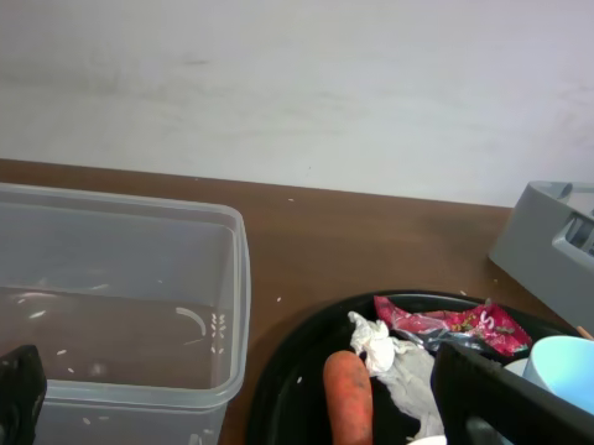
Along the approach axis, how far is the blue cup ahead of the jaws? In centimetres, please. Roughly 10.7 cm
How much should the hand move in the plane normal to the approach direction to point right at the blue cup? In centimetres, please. Right: 20.3 cm, down: 11.0 cm
